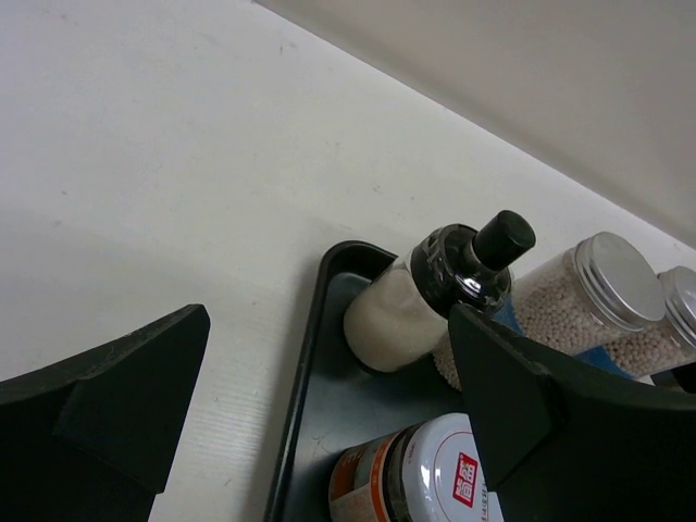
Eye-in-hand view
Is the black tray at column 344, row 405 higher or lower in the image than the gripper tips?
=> lower
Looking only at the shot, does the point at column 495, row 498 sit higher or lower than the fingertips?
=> lower
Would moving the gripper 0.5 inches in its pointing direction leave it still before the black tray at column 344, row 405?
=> yes
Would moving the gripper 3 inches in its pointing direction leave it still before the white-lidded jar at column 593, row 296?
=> no
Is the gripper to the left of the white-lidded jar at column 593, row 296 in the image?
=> yes
